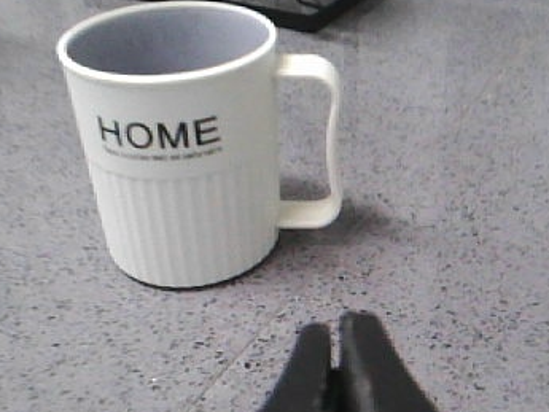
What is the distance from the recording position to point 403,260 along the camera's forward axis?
0.34 meters

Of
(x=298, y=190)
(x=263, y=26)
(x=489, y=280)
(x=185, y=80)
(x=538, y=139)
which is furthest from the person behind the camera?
(x=538, y=139)

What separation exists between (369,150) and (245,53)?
0.13 m

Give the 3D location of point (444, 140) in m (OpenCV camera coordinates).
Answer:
(0.093, -0.036, 0.423)

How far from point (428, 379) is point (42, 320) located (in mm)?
152

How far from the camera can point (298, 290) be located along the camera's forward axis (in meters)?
0.32

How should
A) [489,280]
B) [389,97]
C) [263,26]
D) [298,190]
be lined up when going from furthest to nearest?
[389,97] > [298,190] > [489,280] > [263,26]

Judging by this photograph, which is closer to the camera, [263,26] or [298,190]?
[263,26]

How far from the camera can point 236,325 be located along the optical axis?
309 millimetres

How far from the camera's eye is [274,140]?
31.3 cm

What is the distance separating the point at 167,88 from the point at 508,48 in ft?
1.08

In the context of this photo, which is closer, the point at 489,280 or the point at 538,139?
the point at 489,280

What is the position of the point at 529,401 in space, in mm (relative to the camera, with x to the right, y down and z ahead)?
(87, 67, 269)

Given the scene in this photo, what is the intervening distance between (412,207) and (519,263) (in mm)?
60

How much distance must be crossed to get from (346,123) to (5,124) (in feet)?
0.64

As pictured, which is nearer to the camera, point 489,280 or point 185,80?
point 185,80

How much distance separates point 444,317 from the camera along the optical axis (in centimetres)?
30.7

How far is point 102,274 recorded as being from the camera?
34.1 centimetres

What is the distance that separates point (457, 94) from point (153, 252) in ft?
0.78

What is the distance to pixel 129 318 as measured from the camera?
1.038ft

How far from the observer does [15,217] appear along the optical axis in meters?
0.38

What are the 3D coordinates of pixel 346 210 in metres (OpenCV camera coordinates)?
(0.034, 0.002, 0.372)

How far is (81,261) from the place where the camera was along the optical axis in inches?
13.73
